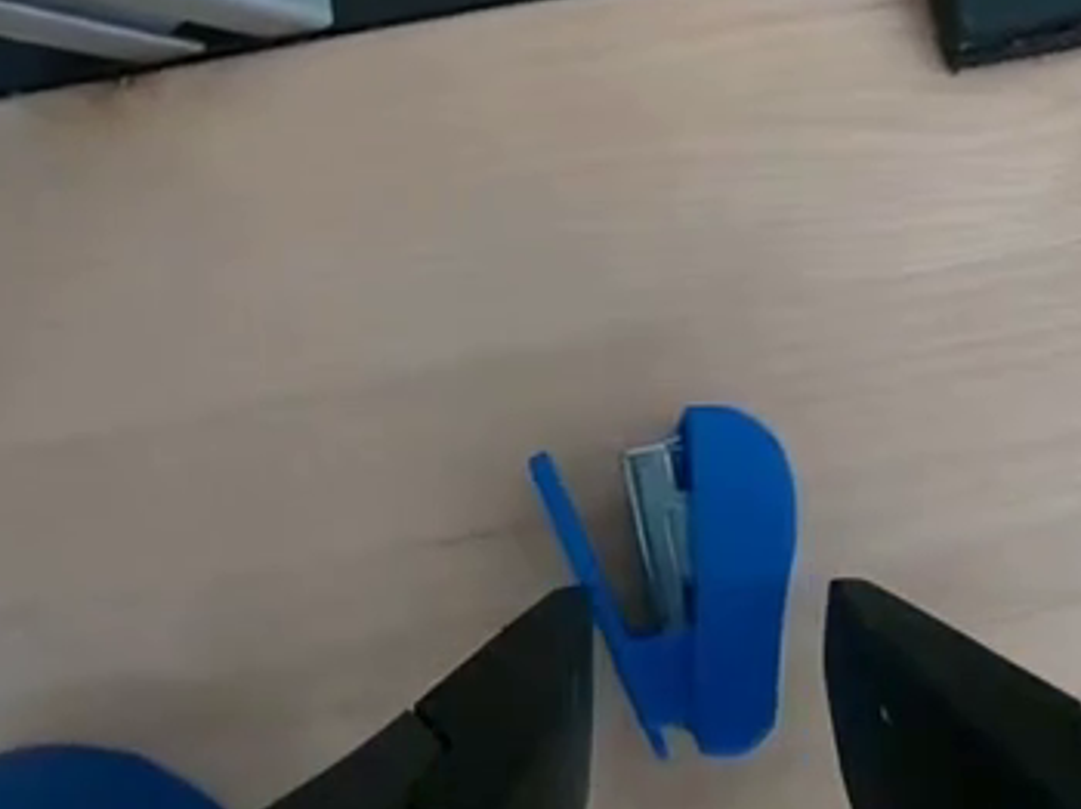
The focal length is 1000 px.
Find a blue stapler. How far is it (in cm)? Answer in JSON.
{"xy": [724, 523], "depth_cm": 11.4}
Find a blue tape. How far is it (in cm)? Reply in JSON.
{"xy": [16, 788], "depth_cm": 10.6}
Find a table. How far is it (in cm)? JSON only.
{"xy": [84, 353], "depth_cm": 12.7}
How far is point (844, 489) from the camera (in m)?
0.131
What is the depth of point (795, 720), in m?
0.128
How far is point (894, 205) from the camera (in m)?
0.134
